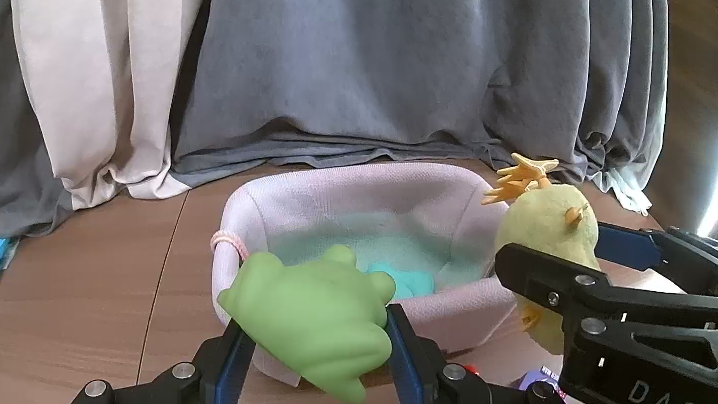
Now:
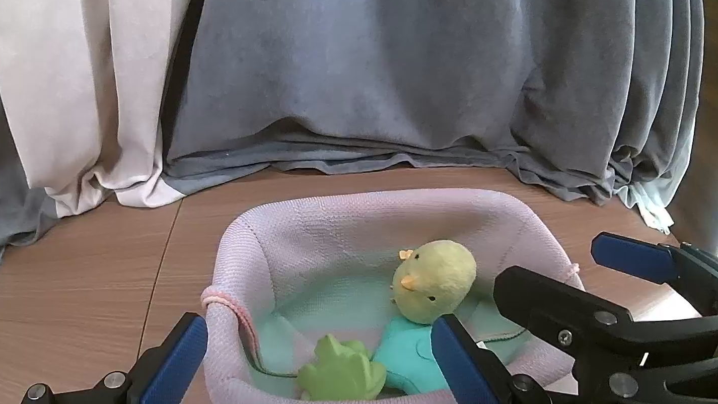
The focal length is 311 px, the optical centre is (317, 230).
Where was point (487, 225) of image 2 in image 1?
[445, 192]
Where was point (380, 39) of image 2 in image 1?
[357, 48]
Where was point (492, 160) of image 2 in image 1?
[466, 153]
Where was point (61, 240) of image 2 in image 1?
[75, 230]
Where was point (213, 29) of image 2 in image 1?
[216, 43]
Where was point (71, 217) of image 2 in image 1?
[85, 209]
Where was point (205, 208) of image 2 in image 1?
[208, 197]
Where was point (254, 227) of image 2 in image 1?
[252, 193]
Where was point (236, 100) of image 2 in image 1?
[236, 103]
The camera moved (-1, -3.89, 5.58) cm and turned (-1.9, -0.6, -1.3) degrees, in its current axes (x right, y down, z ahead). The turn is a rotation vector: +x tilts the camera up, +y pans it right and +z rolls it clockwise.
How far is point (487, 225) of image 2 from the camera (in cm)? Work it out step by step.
Match in image 1: (445, 192)
Lens distortion: too large to triangulate
Depth ≈ 21.6 cm
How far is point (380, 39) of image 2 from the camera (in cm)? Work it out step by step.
Match in image 1: (357, 48)
Lens distortion: too large to triangulate
Depth ≈ 33.4 cm
